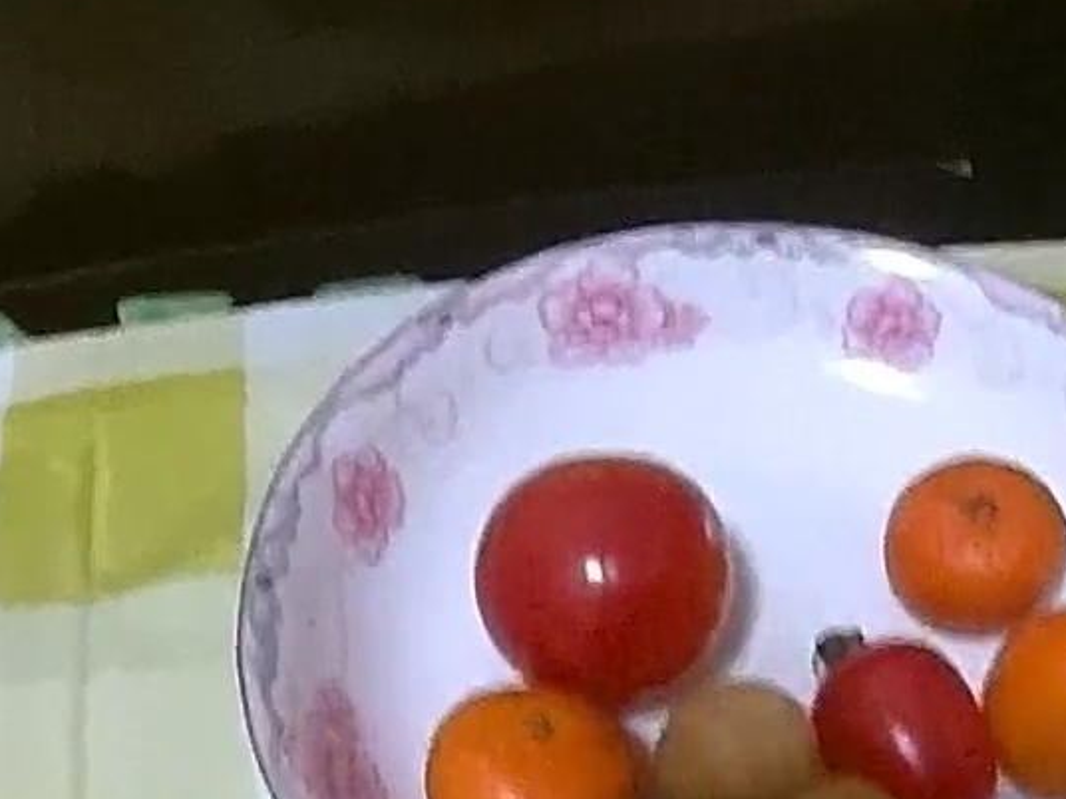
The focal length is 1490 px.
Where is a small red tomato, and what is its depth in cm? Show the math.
Location: (901, 722)
Edge pixels: (822, 666), (994, 794)
Apparent span = sqrt((994 - 822)^2 + (794 - 666)^2) = 214 px
True span ≈ 3.5 cm
Depth = focal length * true span / apparent span = 1490 * 3.5 / 214 = 24.4 cm
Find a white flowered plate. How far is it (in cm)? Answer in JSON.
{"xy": [802, 372], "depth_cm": 30.5}
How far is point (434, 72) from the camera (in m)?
0.33
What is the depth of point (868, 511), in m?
0.29
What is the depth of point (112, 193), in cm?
32.7
